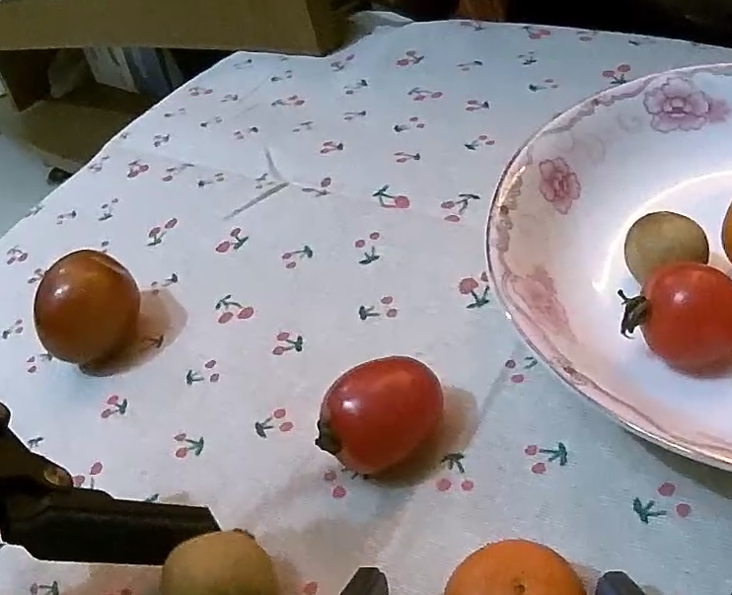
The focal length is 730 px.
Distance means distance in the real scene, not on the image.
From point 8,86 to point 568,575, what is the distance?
0.874m

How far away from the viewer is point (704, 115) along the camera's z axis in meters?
0.213

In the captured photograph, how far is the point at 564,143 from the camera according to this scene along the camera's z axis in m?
0.207

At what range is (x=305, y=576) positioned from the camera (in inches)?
6.20

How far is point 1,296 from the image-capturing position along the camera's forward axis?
0.286 meters

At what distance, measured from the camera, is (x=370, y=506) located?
6.53 inches

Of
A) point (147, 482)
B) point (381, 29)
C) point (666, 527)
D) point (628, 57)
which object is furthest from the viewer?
point (381, 29)

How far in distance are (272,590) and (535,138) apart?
0.140 m

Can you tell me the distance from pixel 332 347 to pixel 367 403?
4.7 centimetres

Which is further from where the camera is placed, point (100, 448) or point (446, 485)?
point (100, 448)

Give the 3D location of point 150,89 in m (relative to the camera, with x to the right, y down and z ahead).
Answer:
(-0.217, -0.208, 0.685)

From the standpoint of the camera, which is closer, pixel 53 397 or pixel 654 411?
pixel 654 411

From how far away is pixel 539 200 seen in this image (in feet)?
0.643

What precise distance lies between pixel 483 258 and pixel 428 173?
0.177ft

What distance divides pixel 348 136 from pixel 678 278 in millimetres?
168

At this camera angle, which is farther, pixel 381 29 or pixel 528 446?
pixel 381 29

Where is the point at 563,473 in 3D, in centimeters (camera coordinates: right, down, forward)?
(4.4, 3.9, 15.7)

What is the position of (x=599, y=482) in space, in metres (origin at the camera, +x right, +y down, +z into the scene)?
(0.051, 0.040, 0.152)

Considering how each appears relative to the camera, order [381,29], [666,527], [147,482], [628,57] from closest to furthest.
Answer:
[666,527] < [147,482] < [628,57] < [381,29]

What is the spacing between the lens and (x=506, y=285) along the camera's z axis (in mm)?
165

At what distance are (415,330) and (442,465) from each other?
0.047m

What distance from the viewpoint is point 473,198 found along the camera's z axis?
0.239 metres

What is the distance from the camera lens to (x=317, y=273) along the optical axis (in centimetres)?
23.4
